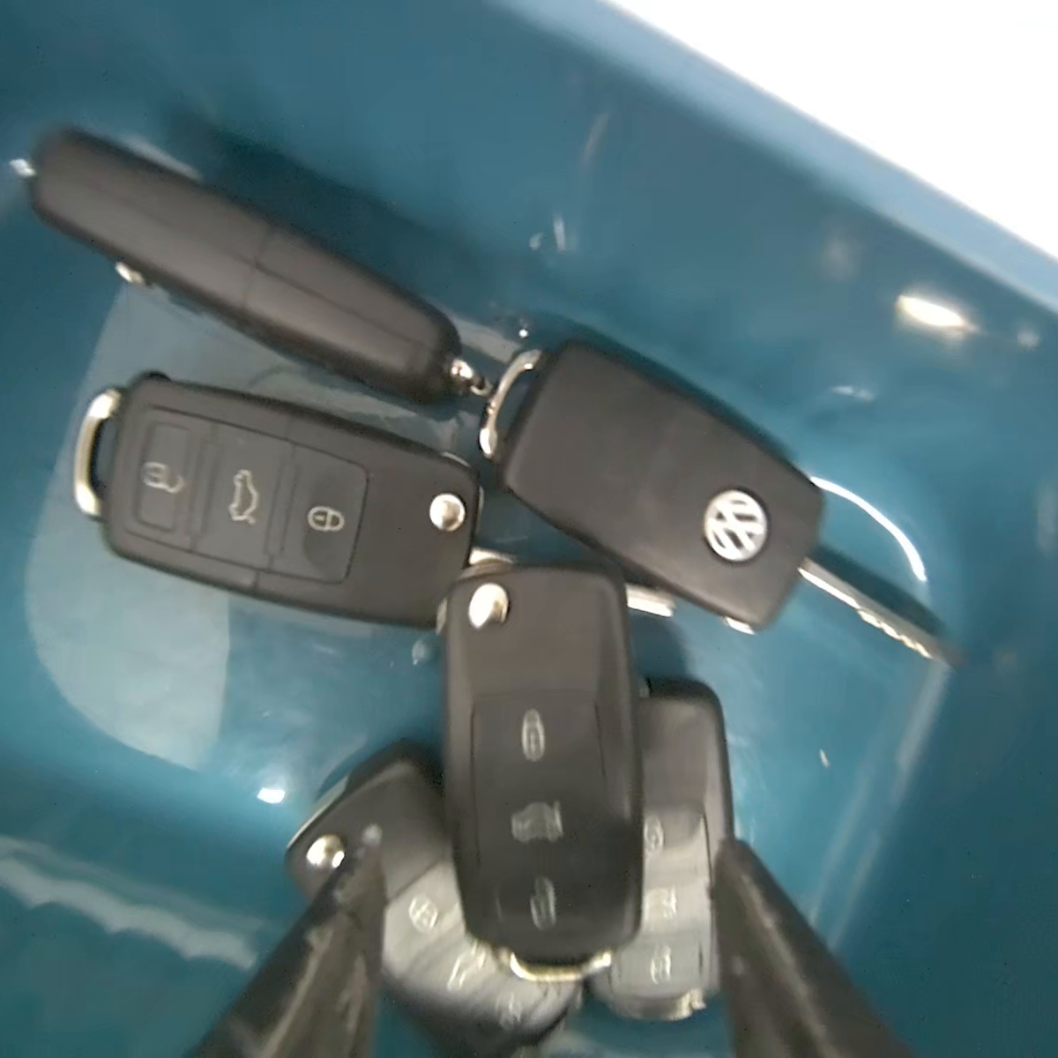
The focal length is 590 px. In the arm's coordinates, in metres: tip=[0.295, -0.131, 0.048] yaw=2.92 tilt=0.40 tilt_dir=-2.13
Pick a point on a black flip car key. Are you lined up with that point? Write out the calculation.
Black flip car key: pixel (265, 497)
Going straight down, the gripper lands at: (534, 846)
Offset right in the picture ≈ -0.044 m
Offset up in the picture ≈ 0.056 m
Picture right, in the arm's axes = (cos(yaw), sin(yaw)) = (cos(2.92), sin(2.92)) = (-0.976, 0.220)
Picture up, in the arm's axes = (-sin(yaw), cos(yaw)) = (-0.220, -0.976)
Move = offset right · picture right + offset up · picture up = -0.044 · (-0.976, 0.220) + 0.056 · (-0.220, -0.976) = (0.031, -0.064) m
Goal = tip + move = (0.295, -0.131) + (0.031, -0.064) = (0.326, -0.195) m
Length of the move = √(0.031² + (-0.064)²) = 0.071 m
Lined up (within 0.02 m)? 0.071 ≥ 0.02, so no
